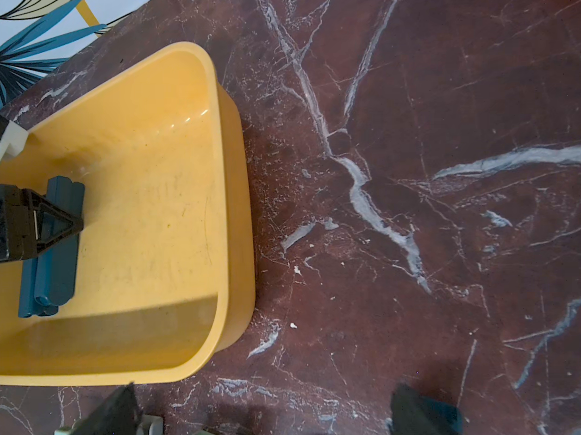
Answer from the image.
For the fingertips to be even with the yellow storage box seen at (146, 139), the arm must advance 29.8 cm.
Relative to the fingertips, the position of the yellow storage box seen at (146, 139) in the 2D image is higher.
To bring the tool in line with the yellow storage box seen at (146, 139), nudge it left.
